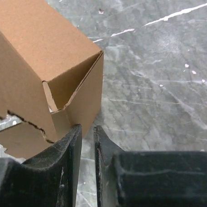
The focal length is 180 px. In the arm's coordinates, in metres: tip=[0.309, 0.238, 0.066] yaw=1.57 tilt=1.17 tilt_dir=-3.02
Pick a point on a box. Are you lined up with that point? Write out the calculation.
Box: pixel (23, 59)
Going straight down, the gripper lands at: (105, 135)
Error right in the picture ≈ -0.034 m
Error up in the picture ≈ 0.042 m
Picture right, in the arm's axes = (cos(yaw), sin(yaw)) = (cos(1.57), sin(1.57)) = (0.001, 1.000)
Picture up, in the arm's axes = (-sin(yaw), cos(yaw)) = (-1.000, 0.001)
Move = error right × picture right + error up × picture up = -0.034 × (0.001, 1.000) + 0.042 × (-1.000, 0.001) = (-0.042, -0.034) m
Goal = tip + move = (0.309, 0.238) + (-0.042, -0.034) = (0.267, 0.204) m
Distance to move = √((-0.042)² + (-0.034)²) = 0.054 m
Lined up (within 0.02 m)? 0.054 ≥ 0.02, so no
